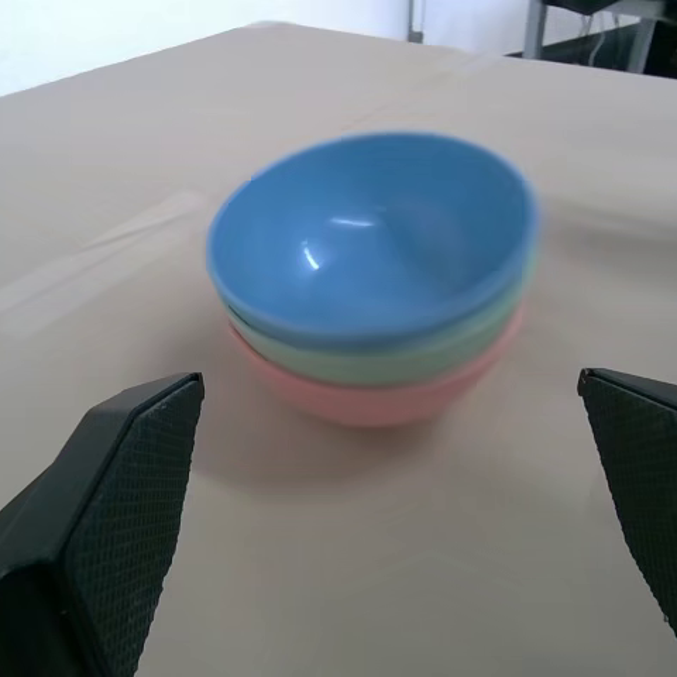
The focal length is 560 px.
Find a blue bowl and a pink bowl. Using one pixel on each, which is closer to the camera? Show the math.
Blue bowl: pixel (364, 240), depth ≈ 28.8 cm
Pink bowl: pixel (364, 408), depth ≈ 20.9 cm
Depths: 20.9 < 28.8
Closer: pink bowl
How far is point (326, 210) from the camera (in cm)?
28.5
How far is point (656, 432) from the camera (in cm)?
7.9
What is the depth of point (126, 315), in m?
0.326
